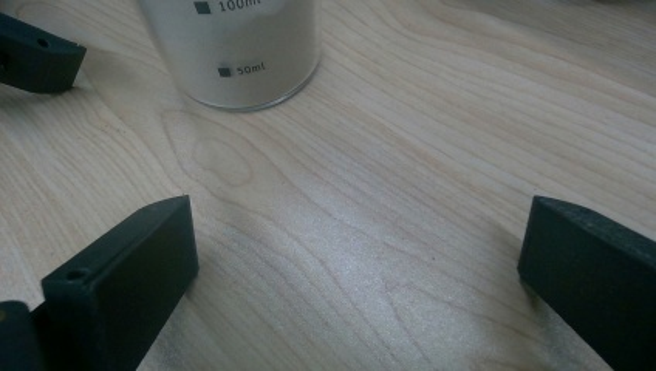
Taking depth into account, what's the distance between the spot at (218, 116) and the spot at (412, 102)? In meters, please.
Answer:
Straight line: 0.067 meters.
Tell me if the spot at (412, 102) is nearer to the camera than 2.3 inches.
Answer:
no
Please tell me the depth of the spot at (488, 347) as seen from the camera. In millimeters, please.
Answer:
Maybe 81 millimeters.
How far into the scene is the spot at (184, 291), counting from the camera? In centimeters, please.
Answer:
About 7.9 centimeters.
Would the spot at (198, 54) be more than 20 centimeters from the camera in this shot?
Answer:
no
